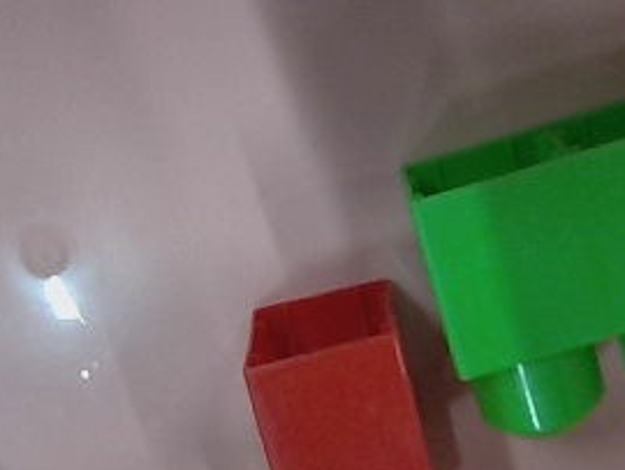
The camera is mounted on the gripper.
Question: how far between the surface at <315, 468> and the surface at <450, 427>
(in meters) Digits only.
Answer: 0.048

Question: Need to know the nearer one: the surface at <450, 427> or the surface at <299, 362>.
Answer: surface at <299, 362>

Question: How far is the surface at <304, 114> from me, looking through this camera, in meters? Digits only.
Answer: 0.227

Question: How far into the scene is the surface at <325, 235>, counting from the camera, in meters? Digits only.
Answer: 0.234

Question: Give me the depth of the surface at <315, 468>. (in meters) Digits only.
Answer: 0.210

Question: What's the distance to the surface at <221, 15> from the camera position, in meters? Digits only.
Answer: 0.222

Question: How far into the scene is the surface at <577, 8>, counting from the camera, in meters? Digits only.
Answer: 0.218

